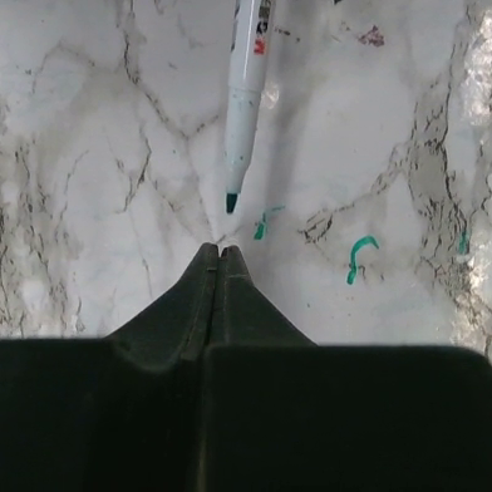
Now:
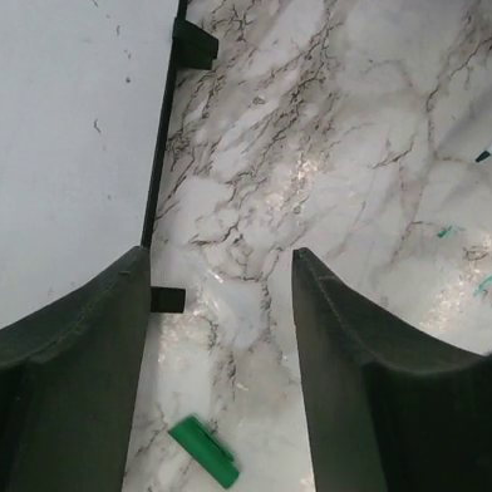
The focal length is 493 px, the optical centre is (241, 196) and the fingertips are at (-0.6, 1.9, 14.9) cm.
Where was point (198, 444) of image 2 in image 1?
out of view
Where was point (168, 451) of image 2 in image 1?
out of view
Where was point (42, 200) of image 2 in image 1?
out of view
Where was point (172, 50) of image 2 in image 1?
out of view
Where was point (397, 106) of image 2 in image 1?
[97, 105]
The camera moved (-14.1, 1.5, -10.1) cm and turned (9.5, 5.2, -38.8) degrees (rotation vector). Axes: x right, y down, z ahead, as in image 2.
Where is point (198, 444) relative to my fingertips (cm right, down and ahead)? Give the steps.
Match in image 1: out of view, so can't triangulate
Estimated depth ≈ 25.1 cm
Right of the camera = (x − centre x) × depth / focal length = (198 − 241) × 25.1 / 493 = -2.2 cm
Down from the camera = (y − centre y) × depth / focal length = (444 − 196) × 25.1 / 493 = 12.6 cm
Offset = (right, down, depth) − fingertips = (-2.2, 12.6, 25.1) − (-0.6, 1.9, 14.9) = (-1.6, 10.7, 10.2) cm
Would the fingertips close on that exact spot? no
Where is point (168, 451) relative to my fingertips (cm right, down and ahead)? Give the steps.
Match in image 1: out of view, so can't triangulate
Estimated depth ≈ 25.9 cm
Right of the camera = (x − centre x) × depth / focal length = (168 − 241) × 25.9 / 493 = -3.8 cm
Down from the camera = (y − centre y) × depth / focal length = (451 − 196) × 25.9 / 493 = 13.4 cm
Offset = (right, down, depth) − fingertips = (-3.8, 13.4, 25.9) − (-0.6, 1.9, 14.9) = (-3.2, 11.5, 11.0) cm
Would the fingertips close on that exact spot? no
